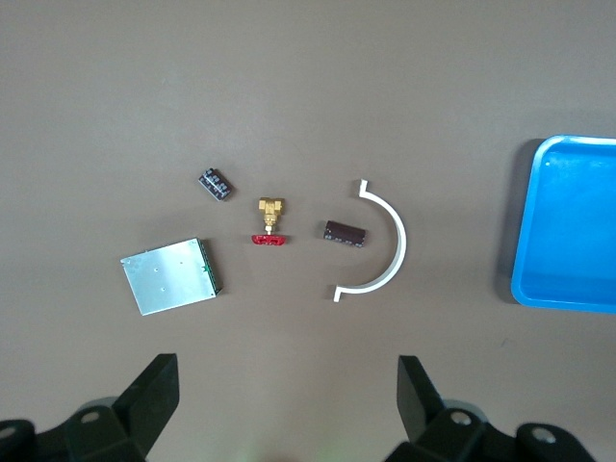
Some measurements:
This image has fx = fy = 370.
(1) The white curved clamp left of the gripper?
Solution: no
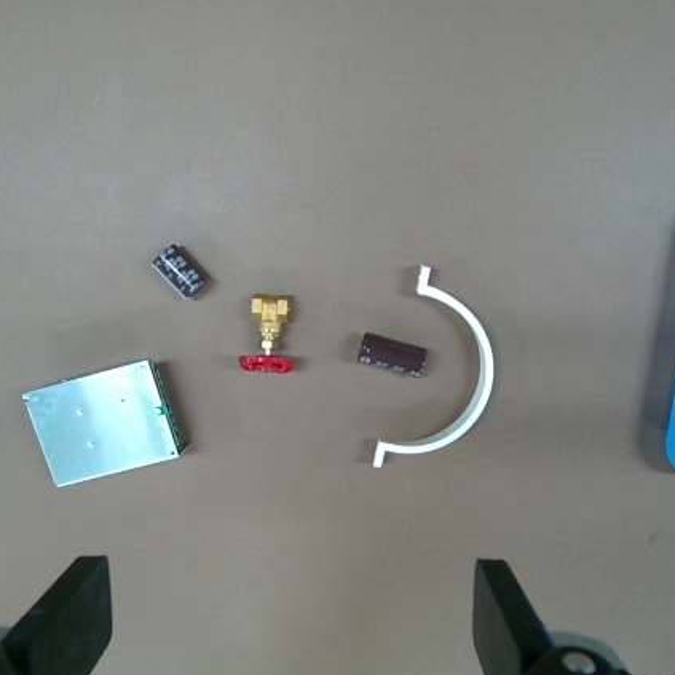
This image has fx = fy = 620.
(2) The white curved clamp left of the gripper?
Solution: no
